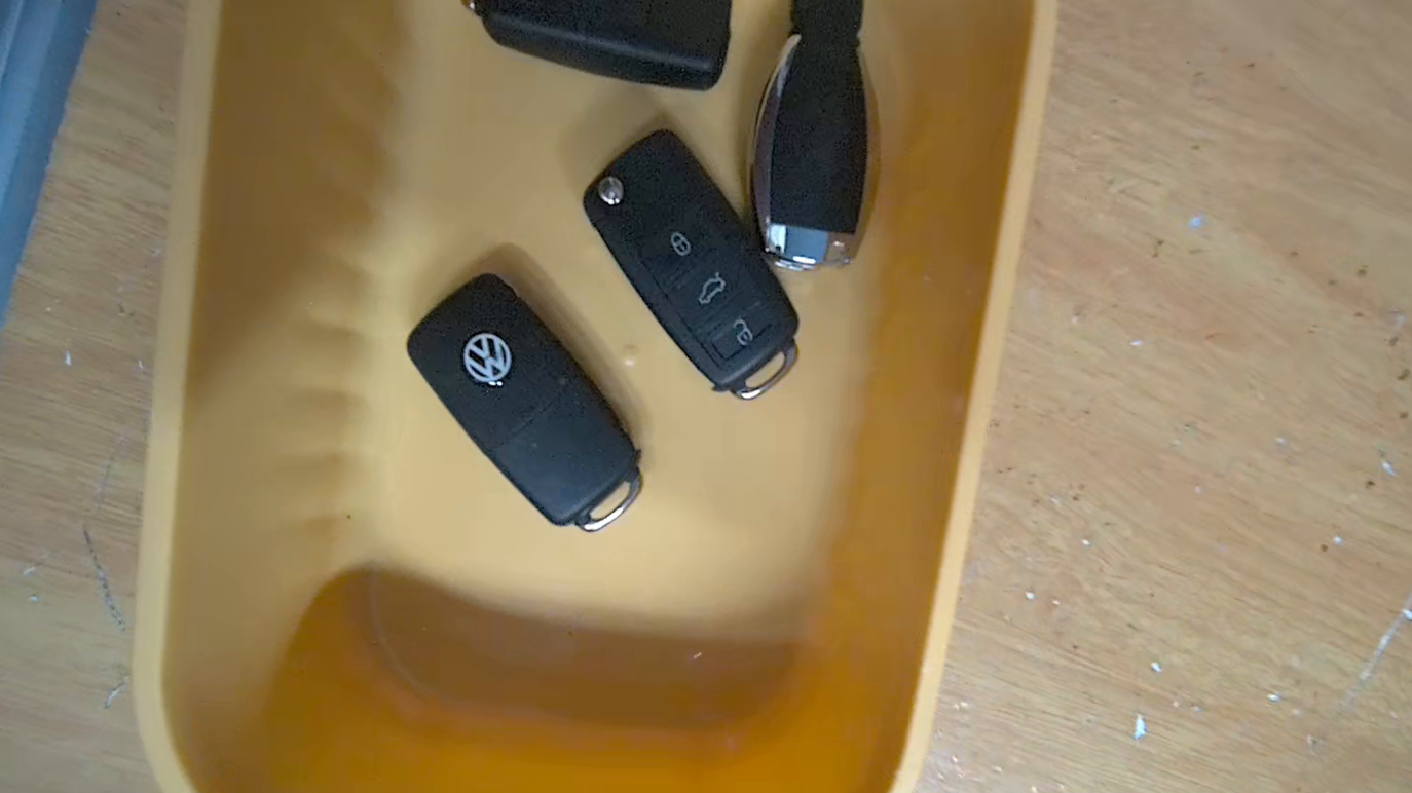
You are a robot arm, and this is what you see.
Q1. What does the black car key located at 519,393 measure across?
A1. Approx. 3.4 centimeters.

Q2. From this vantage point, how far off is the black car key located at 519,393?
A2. Approx. 18.9 centimeters.

